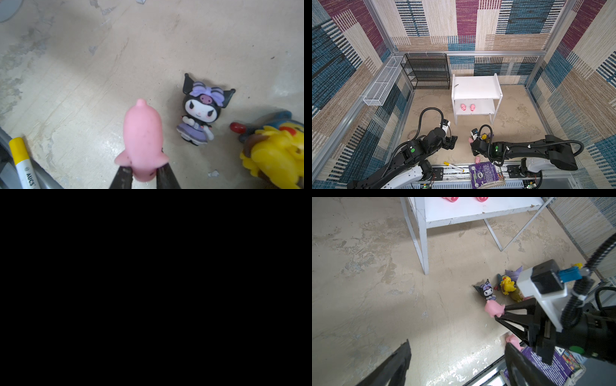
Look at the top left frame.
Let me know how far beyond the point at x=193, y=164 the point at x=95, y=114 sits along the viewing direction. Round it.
~3 centimeters
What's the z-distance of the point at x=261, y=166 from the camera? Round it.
~10 centimeters
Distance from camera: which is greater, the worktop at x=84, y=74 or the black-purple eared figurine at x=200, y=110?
The worktop
